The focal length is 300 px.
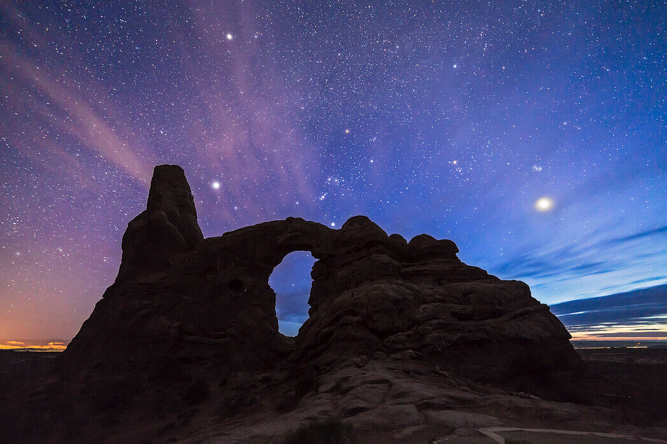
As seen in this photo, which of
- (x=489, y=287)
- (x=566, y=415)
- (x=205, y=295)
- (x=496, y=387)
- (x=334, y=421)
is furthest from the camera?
(x=205, y=295)

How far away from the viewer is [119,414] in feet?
79.1

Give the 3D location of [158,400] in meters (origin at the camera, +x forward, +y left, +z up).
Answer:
(26.15, 15.12, -15.61)

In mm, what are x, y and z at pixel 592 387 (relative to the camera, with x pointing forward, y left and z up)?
(18800, -16687, -10774)

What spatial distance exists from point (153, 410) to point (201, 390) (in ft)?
12.0

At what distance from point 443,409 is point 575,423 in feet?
12.2

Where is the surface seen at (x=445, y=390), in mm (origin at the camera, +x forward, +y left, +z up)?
(12610, -4814, -7282)

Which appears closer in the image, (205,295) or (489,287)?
(489,287)

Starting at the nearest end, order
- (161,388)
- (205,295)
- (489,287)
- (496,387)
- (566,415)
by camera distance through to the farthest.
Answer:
(566,415) < (496,387) < (489,287) < (161,388) < (205,295)

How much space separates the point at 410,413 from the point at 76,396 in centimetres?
3029

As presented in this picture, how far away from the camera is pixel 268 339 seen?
1260 inches

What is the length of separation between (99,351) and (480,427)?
3456cm

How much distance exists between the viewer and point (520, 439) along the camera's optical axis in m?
5.52

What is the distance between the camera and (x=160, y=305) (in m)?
32.1

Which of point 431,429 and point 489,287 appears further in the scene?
point 489,287

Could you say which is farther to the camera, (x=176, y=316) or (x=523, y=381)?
(x=176, y=316)

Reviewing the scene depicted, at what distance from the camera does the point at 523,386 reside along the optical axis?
17.9 meters

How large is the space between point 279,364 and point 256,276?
33.0 ft

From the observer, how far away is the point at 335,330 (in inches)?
903

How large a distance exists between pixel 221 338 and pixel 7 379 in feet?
66.3

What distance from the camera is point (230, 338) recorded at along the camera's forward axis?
104 feet

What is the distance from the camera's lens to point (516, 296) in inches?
890

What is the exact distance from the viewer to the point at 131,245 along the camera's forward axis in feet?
114
